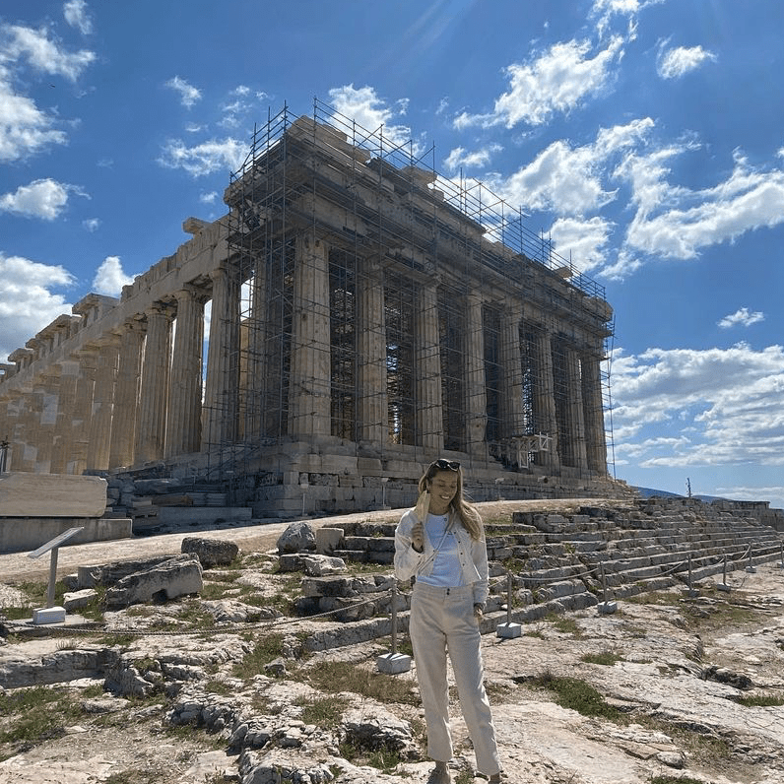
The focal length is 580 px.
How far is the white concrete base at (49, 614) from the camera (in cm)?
681.2
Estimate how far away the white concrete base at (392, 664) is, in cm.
621.1
